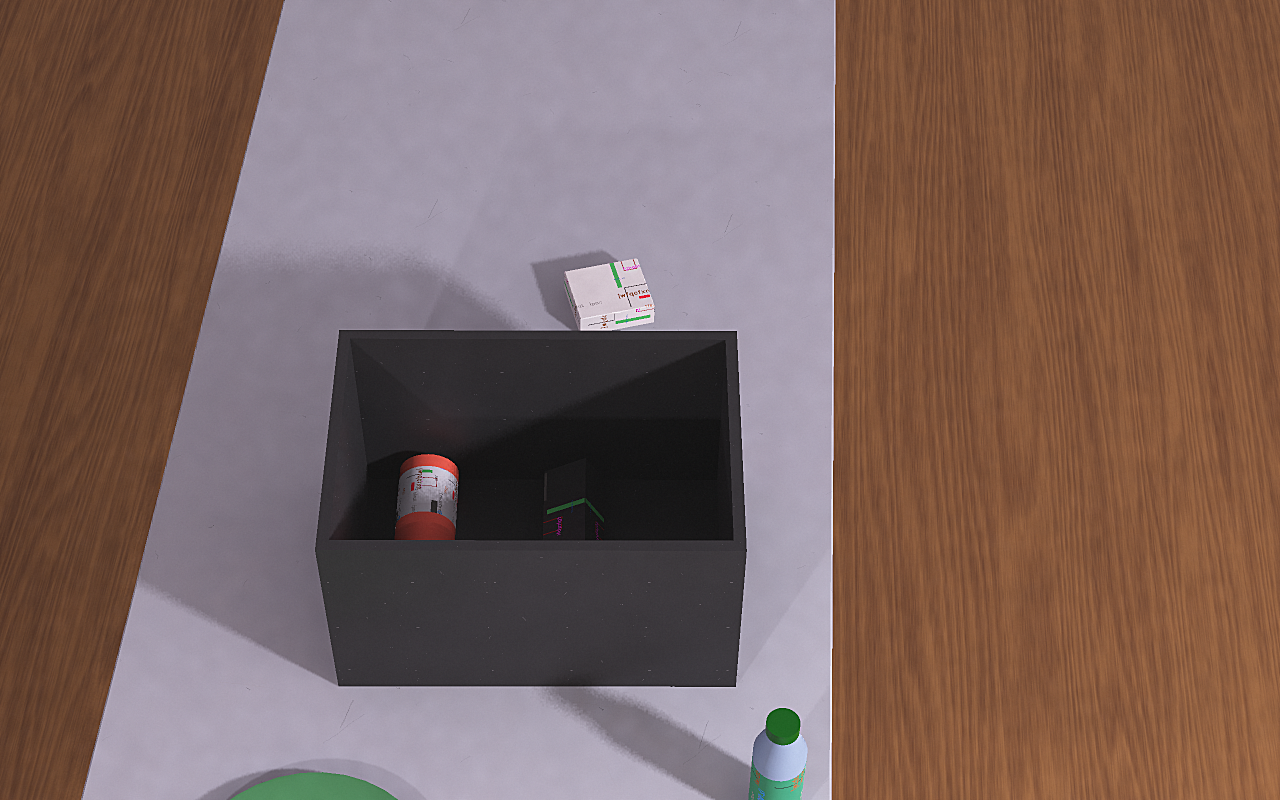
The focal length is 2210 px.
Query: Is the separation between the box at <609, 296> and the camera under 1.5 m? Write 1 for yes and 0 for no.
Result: 0
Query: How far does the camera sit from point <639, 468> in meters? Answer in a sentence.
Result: The camera sees point <639, 468> at a depth of 2.25 m.
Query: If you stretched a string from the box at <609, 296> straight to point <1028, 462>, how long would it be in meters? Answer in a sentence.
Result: In the real scene, the box at <609, 296> and point <1028, 462> are separated by 1.12 m, point to point.
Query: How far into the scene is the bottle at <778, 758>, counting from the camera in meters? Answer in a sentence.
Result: The z-distance from the camera to the bottle at <778, 758> is 1.93 m.
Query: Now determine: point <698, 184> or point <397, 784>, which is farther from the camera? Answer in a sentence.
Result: Between point <698, 184> and point <397, 784>, the object deeper in the scene is point <698, 184>.
